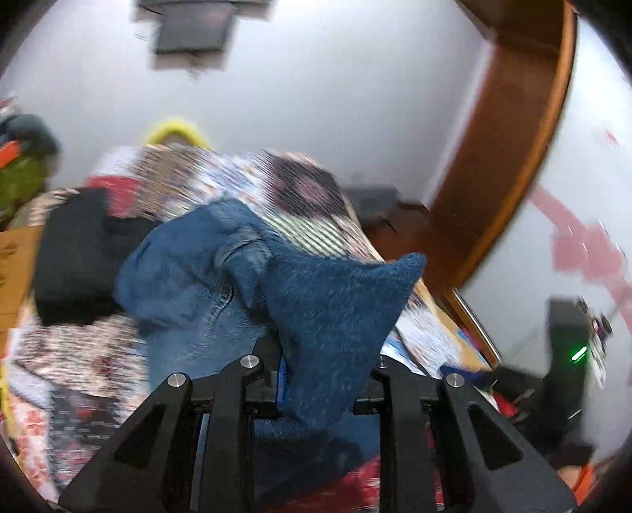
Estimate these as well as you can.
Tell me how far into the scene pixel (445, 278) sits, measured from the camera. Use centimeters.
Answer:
Maybe 149.8 centimeters.
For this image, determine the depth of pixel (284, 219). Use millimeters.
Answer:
Approximately 600 millimeters.
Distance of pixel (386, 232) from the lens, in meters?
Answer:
Roughly 1.713 meters.
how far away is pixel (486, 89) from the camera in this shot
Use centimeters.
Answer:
About 124.9 centimeters.
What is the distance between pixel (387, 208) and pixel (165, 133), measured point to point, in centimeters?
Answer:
approx 146.3 centimeters
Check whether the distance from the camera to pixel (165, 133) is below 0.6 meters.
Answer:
No
